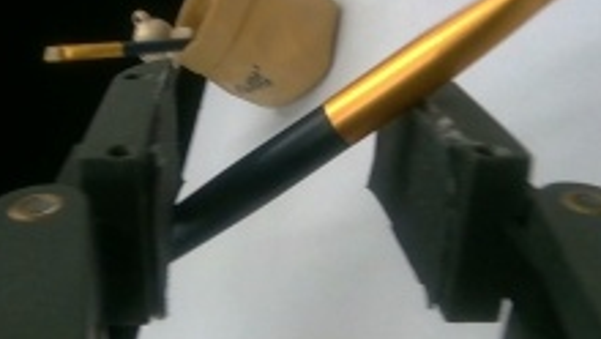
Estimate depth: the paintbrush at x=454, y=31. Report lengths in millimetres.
93 millimetres.
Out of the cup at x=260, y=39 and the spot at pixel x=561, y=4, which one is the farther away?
The cup at x=260, y=39.
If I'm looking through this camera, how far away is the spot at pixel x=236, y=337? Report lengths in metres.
0.326 metres.
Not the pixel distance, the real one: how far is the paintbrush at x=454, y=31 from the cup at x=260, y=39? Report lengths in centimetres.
23.1 centimetres.
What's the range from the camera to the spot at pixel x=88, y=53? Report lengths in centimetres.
31.2 centimetres.
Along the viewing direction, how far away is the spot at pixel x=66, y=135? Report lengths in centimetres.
107.3 centimetres.
